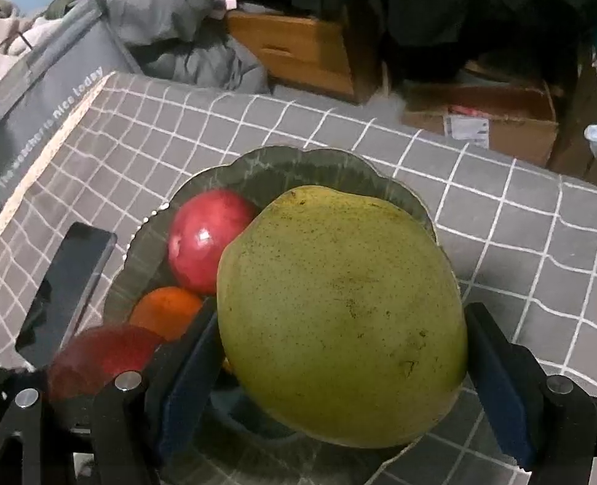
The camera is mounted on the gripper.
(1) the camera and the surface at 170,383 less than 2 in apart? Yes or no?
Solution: No.
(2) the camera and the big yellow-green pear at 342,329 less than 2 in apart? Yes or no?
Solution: No.
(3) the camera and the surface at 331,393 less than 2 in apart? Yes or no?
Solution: No.
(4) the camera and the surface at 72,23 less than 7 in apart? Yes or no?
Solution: No.
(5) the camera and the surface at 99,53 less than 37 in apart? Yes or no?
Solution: Yes.
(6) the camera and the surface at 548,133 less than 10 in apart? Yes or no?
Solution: No.
